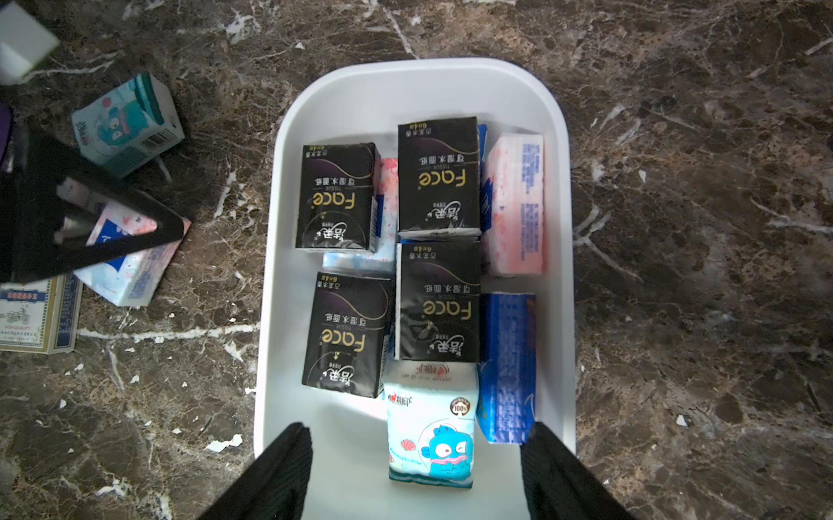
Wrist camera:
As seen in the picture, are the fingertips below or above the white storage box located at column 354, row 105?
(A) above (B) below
B
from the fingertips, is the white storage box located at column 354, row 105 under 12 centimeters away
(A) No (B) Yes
A
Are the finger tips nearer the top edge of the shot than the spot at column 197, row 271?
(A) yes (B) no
B
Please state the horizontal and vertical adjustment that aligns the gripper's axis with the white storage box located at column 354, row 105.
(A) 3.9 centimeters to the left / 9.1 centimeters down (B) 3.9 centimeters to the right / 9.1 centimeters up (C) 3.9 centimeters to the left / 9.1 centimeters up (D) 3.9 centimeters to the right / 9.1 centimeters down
C
